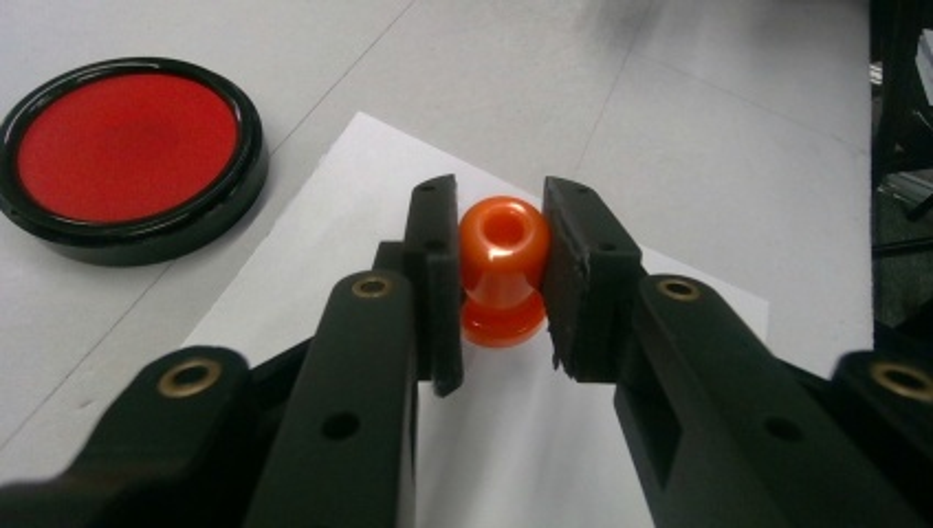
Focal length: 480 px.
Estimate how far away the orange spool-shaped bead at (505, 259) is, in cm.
10.2
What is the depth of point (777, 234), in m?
0.166
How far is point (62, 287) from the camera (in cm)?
12.2
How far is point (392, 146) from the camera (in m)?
0.160
